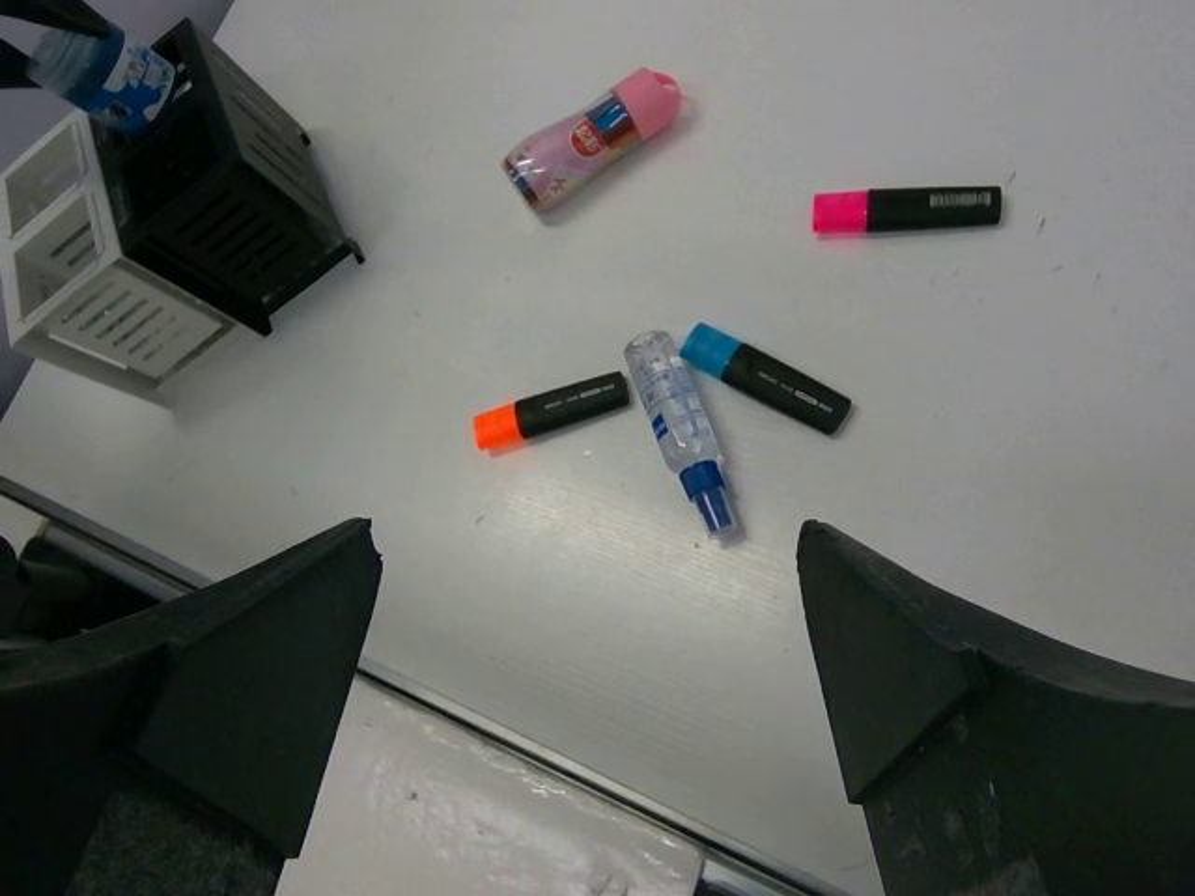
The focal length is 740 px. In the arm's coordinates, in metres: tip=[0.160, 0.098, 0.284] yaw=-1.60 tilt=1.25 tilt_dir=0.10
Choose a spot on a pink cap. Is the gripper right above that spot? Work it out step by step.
Pink cap: at (648, 94)
Spot straight below the gripper: (790, 646)
Error right in the image ≈ -0.058 m
Error up in the image ≈ 0.356 m
Image right, in the arm's axes = (cos(yaw), sin(yaw)) = (cos(-1.60), sin(-1.60)) = (-0.029, -1.000)
Image up, in the arm's axes = (-sin(yaw), cos(yaw)) = (1.000, -0.029)
Move = error right * image right + error up * image up = -0.058 * (-0.029, -1.000) + 0.356 * (1.000, -0.029) = (0.358, 0.048) m
Target = tip + move = (0.160, 0.098) + (0.358, 0.048) = (0.518, 0.146) m
Length of the move = sqrt(0.358^2 + 0.048^2) = 0.361 m
Lined up (within 0.02 m)? 0.361 >= 0.02, so no
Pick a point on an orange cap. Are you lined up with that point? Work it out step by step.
Orange cap: at (495, 428)
Spot straight below the gripper: (790, 646)
Error right in the image ≈ -0.175 m
Error up in the image ≈ 0.140 m
Image right, in the arm's axes = (cos(yaw), sin(yaw)) = (cos(-1.60), sin(-1.60)) = (-0.029, -1.000)
Image up, in the arm's axes = (-sin(yaw), cos(yaw)) = (1.000, -0.029)
Move = error right * image right + error up * image up = -0.175 * (-0.029, -1.000) + 0.140 * (1.000, -0.029) = (0.145, 0.171) m
Target = tip + move = (0.160, 0.098) + (0.145, 0.171) = (0.305, 0.269) m
Length of the move = sqrt(0.145^2 + 0.171^2) = 0.224 m
Lined up (within 0.02 m)? 0.224 >= 0.02, so no
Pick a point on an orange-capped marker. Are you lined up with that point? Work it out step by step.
Orange-capped marker: at (536, 415)
Spot straight below the gripper: (790, 646)
Error right in the image ≈ -0.145 m
Error up in the image ≈ 0.145 m
Image right, in the arm's axes = (cos(yaw), sin(yaw)) = (cos(-1.60), sin(-1.60)) = (-0.029, -1.000)
Image up, in the arm's axes = (-sin(yaw), cos(yaw)) = (1.000, -0.029)
Move = error right * image right + error up * image up = -0.145 * (-0.029, -1.000) + 0.145 * (1.000, -0.029) = (0.149, 0.141) m
Target = tip + move = (0.160, 0.098) + (0.149, 0.141) = (0.309, 0.239) m
Length of the move = sqrt(0.149^2 + 0.141^2) = 0.205 m
Lined up (within 0.02 m)? 0.205 >= 0.02, so no
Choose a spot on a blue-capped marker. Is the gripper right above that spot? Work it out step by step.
Blue-capped marker: at (716, 353)
Spot straight below the gripper: (790, 646)
Error right in the image ≈ -0.028 m
Error up in the image ≈ 0.167 m
Image right, in the arm's axes = (cos(yaw), sin(yaw)) = (cos(-1.60), sin(-1.60)) = (-0.029, -1.000)
Image up, in the arm's axes = (-sin(yaw), cos(yaw)) = (1.000, -0.029)
Move = error right * image right + error up * image up = -0.028 * (-0.029, -1.000) + 0.167 * (1.000, -0.029) = (0.168, 0.023) m
Target = tip + move = (0.160, 0.098) + (0.168, 0.023) = (0.328, 0.121) m
Length of the move = sqrt(0.168^2 + 0.023^2) = 0.170 m
Lined up (within 0.02 m)? 0.170 >= 0.02, so no
